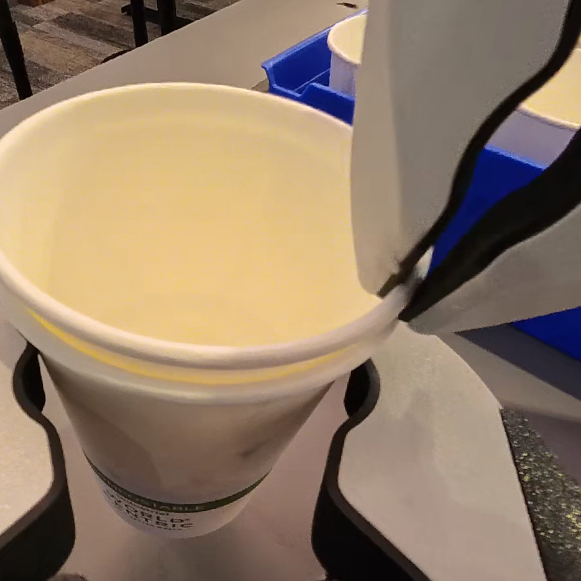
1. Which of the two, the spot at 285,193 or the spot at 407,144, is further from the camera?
spot at 285,193
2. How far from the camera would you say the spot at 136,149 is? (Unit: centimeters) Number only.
13.0
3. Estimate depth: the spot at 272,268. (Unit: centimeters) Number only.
14.8
